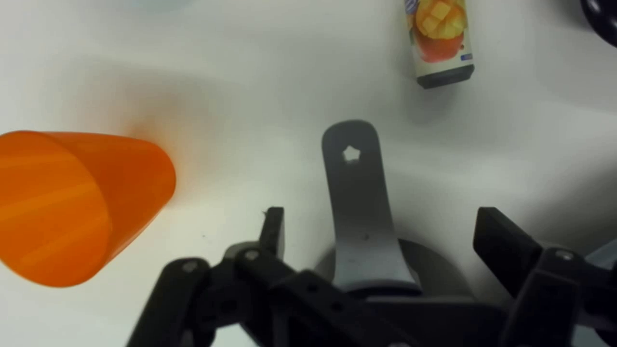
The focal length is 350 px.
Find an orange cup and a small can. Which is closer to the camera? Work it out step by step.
Orange cup: at (59, 237), depth ≈ 20.5 cm
Small can: at (435, 16), depth ≈ 16.5 cm
Comparison: 16.5 < 20.5
Closer to the camera: small can
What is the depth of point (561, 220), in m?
0.20
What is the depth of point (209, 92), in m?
0.22
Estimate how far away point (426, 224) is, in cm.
21.6
